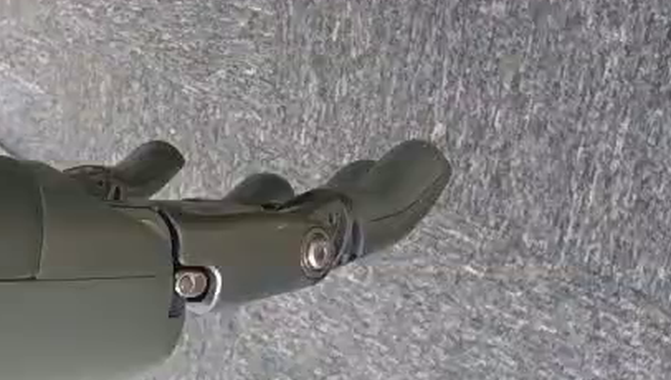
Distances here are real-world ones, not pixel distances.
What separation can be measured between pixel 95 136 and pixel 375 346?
578mm

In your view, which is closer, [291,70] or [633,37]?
[633,37]

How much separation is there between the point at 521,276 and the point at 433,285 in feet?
0.328

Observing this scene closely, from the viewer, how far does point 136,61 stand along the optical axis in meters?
1.012

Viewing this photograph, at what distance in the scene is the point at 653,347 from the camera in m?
0.653

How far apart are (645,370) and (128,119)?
2.444 ft

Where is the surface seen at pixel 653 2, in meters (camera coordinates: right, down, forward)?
(0.245, -0.147, 0.573)

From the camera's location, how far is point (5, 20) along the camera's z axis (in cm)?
123.7

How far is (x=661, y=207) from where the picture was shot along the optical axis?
2.016 feet

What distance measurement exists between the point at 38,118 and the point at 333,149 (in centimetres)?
67.6

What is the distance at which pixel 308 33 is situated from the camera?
796 millimetres

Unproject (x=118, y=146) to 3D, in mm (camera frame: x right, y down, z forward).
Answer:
(-342, -68, 1092)

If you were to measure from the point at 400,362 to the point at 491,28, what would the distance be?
0.386m

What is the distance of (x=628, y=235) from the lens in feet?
2.089

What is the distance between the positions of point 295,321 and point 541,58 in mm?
462

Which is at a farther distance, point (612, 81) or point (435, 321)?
point (435, 321)

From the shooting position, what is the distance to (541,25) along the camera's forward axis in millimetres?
631

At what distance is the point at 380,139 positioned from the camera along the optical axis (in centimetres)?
77.1

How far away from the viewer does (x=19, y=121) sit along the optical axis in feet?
4.191

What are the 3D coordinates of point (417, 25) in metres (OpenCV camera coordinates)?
(0.079, -0.163, 0.707)
